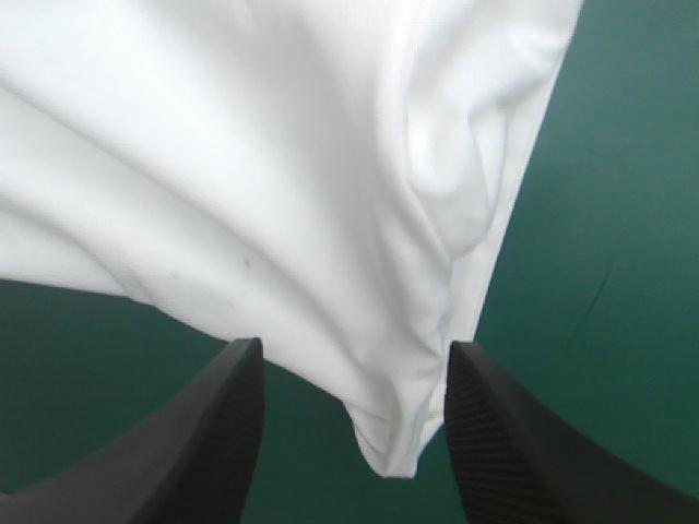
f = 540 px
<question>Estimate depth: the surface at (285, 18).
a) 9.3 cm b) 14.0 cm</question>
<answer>b) 14.0 cm</answer>
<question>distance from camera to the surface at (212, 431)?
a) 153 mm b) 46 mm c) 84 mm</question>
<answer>c) 84 mm</answer>
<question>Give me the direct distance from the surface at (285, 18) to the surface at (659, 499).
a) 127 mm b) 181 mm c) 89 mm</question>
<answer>a) 127 mm</answer>
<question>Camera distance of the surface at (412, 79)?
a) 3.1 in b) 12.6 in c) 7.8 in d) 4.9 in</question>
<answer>d) 4.9 in</answer>
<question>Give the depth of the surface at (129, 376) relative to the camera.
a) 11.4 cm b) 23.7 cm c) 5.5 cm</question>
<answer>b) 23.7 cm</answer>
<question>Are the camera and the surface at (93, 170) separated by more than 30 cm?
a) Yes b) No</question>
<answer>b) No</answer>
